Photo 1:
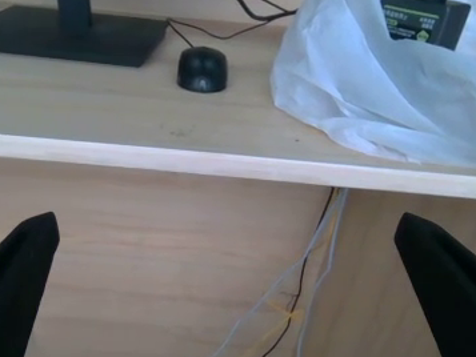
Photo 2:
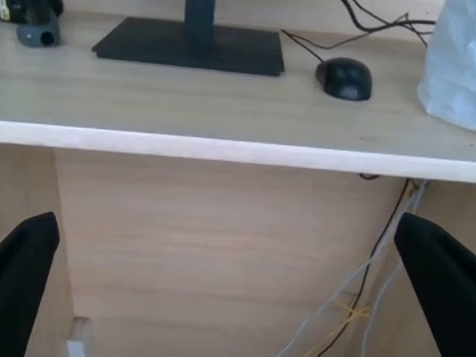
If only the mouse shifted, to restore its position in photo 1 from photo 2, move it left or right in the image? left
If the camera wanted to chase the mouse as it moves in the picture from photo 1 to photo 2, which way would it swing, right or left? right
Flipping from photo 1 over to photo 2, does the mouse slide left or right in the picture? right
